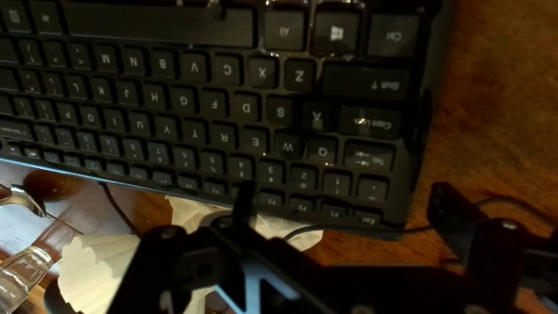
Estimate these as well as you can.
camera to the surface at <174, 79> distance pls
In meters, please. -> 0.177 m
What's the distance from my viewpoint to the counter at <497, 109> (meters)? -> 0.152 m
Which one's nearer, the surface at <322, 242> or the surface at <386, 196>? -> The surface at <386, 196>
